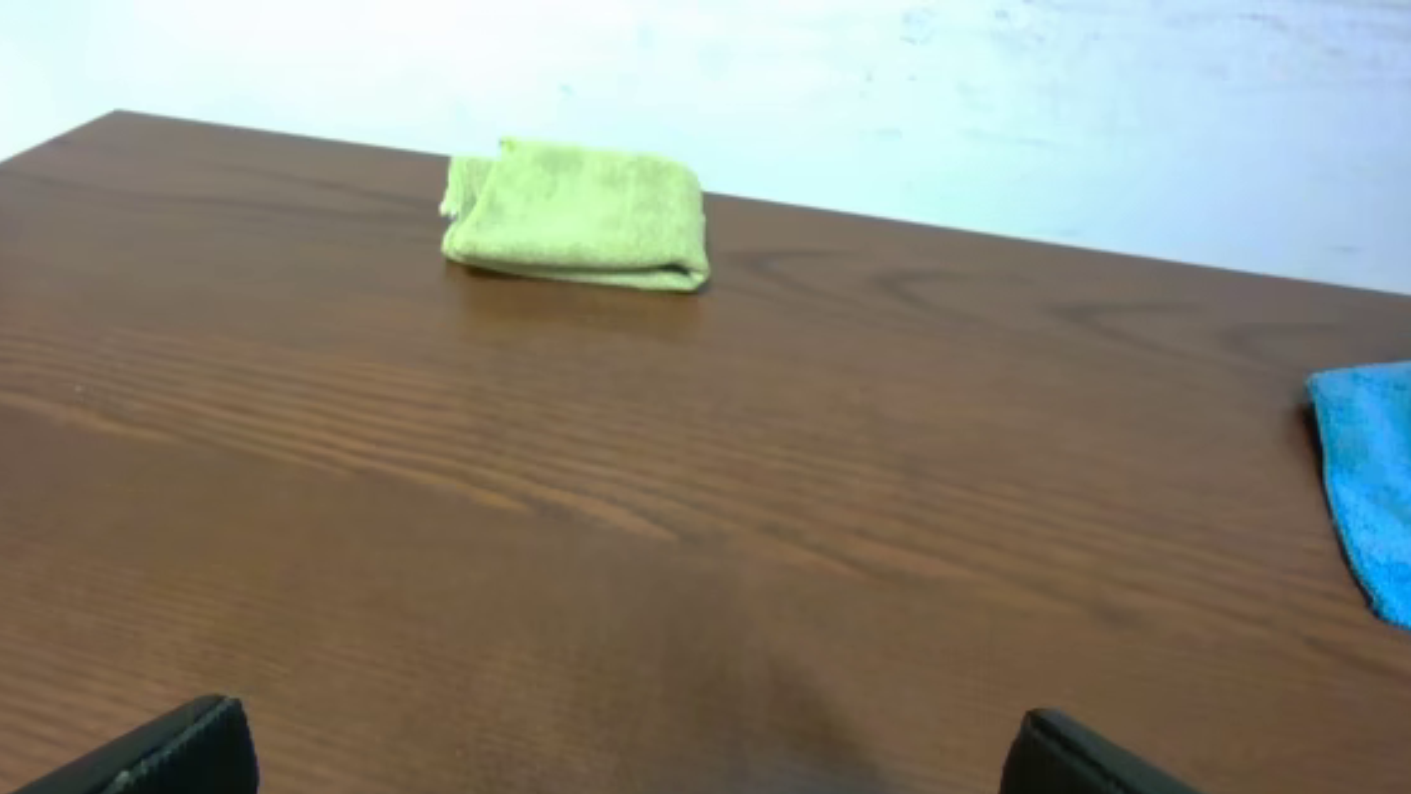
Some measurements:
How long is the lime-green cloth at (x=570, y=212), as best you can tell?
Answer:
157mm end to end.
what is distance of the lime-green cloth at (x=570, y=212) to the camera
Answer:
473mm.
